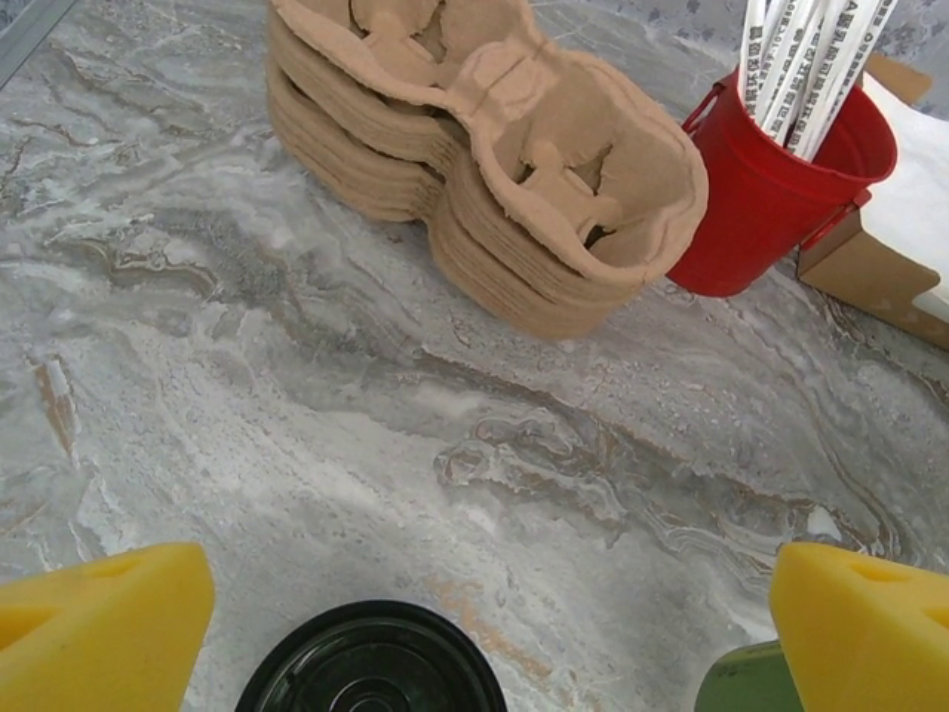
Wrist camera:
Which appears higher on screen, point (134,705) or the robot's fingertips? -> the robot's fingertips
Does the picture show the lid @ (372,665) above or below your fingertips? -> below
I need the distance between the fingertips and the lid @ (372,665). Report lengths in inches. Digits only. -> 6
